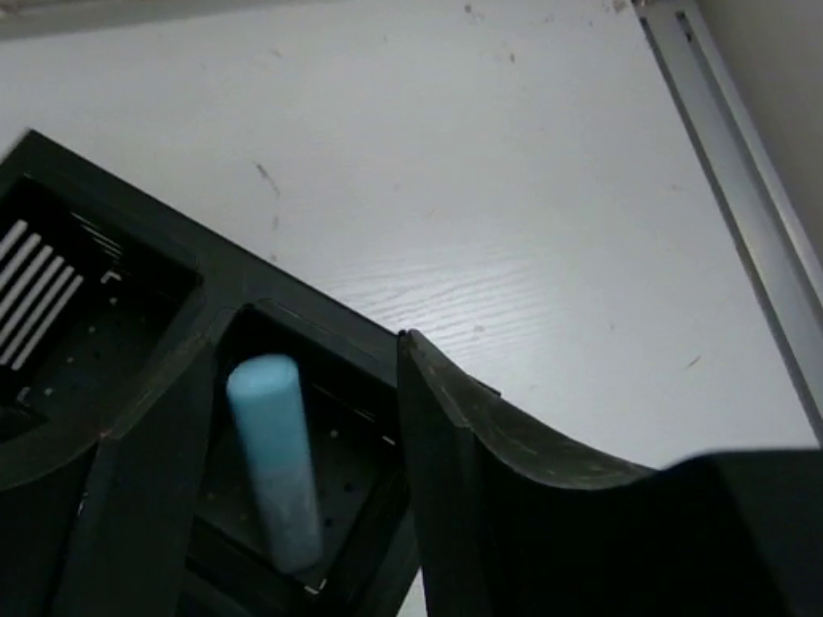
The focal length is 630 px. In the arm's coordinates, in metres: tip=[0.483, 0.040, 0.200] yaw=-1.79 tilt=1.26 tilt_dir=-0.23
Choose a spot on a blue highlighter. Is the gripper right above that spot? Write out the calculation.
Blue highlighter: at (275, 459)
Where the gripper would land: (304, 390)
Gap right in the picture ≈ -0.010 m
Gap up in the picture ≈ -0.020 m
Picture right, in the arm's axes = (cos(yaw), sin(yaw)) = (cos(-1.79), sin(-1.79)) = (-0.217, -0.976)
Picture up, in the arm's axes = (-sin(yaw), cos(yaw)) = (0.976, -0.217)
Move = gap right × picture right + gap up × picture up = -0.010 × (-0.217, -0.976) + (-0.020) × (0.976, -0.217) = (-0.017, 0.014) m
New position = tip + move = (0.483, 0.040) + (-0.017, 0.014) = (0.466, 0.054) m
Distance to move = √((-0.017)² + 0.014²) = 0.022 m
Lined up (within 0.02 m)? 0.022 ≥ 0.02, so no
